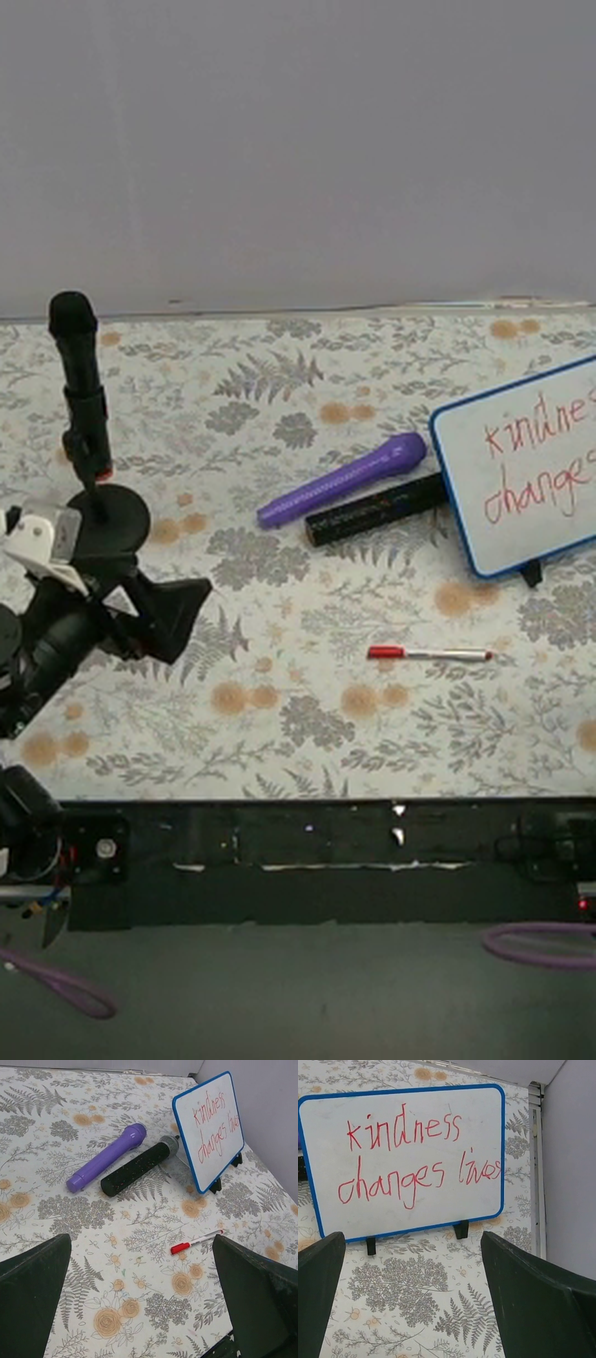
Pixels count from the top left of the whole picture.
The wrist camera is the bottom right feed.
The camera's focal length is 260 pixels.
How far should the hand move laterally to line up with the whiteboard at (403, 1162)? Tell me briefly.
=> It comes to 1.8 centimetres to the left.
